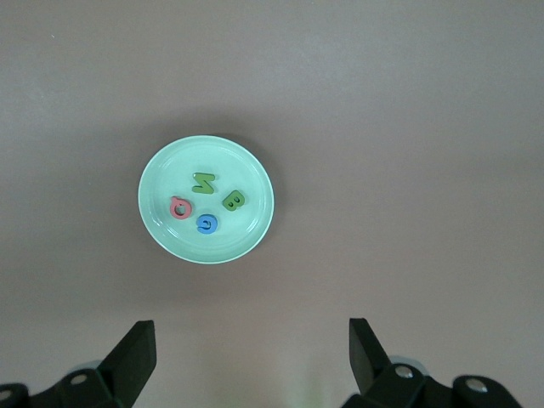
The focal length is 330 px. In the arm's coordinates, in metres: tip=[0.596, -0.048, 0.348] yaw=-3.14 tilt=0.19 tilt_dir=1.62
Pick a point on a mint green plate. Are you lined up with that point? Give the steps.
Mint green plate: pixel (244, 221)
Going straight down, the gripper lands at: (262, 177)
Error right in the image ≈ -0.029 m
Error up in the image ≈ -0.073 m
Image right, in the arm's axes = (cos(yaw), sin(yaw)) = (cos(-3.14), sin(-3.14)) = (-1.000, -0.002)
Image up, in the arm's axes = (-sin(yaw), cos(yaw)) = (0.002, -1.000)
Move = error right × image right + error up × image up = -0.029 × (-1.000, -0.002) + (-0.073) × (0.002, -1.000) = (0.029, 0.073) m
New position = tip + move = (0.596, -0.048) + (0.029, 0.073) = (0.625, 0.025) m
Distance to move = √(0.029² + 0.073²) = 0.079 m
Lined up (within 0.02 m)? 0.079 ≥ 0.02, so no
